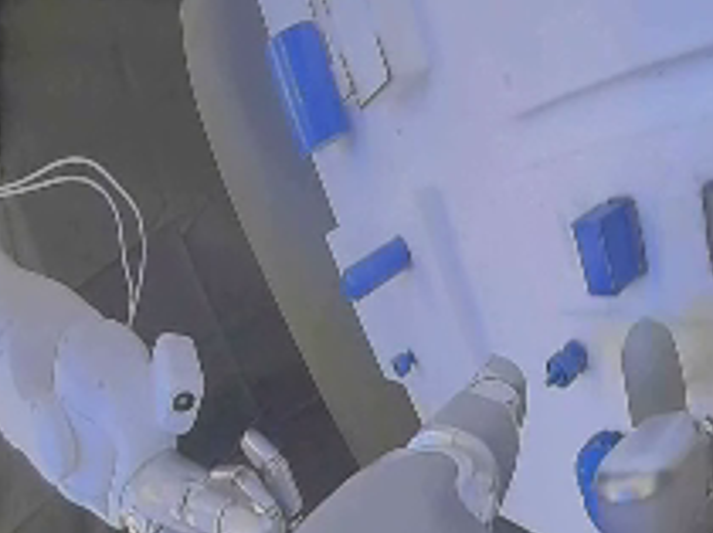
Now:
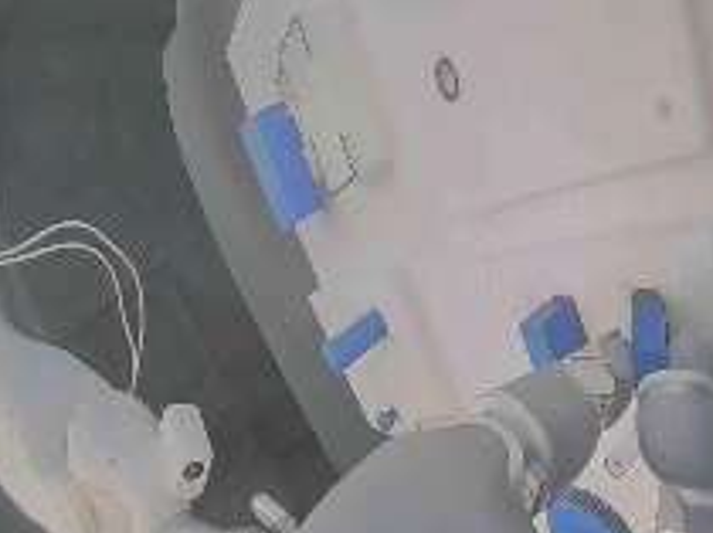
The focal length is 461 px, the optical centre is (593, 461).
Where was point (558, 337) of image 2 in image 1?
[614, 240]
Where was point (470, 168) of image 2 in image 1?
[523, 59]
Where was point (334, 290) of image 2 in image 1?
[354, 219]
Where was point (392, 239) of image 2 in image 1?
[423, 156]
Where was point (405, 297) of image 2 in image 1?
[435, 218]
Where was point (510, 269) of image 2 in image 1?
[560, 173]
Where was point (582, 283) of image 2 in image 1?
[645, 179]
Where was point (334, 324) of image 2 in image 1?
[350, 255]
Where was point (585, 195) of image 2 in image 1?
[653, 84]
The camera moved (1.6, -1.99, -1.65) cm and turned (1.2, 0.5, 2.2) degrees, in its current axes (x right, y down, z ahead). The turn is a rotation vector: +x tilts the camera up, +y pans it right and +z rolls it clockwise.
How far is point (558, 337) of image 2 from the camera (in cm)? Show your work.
Match in image 1: (614, 240)
Lens distortion: too large to triangulate
Depth: about 15.5 cm
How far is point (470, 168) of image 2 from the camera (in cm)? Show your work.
Match in image 1: (523, 59)
Lens distortion: too large to triangulate
Depth: about 15.3 cm
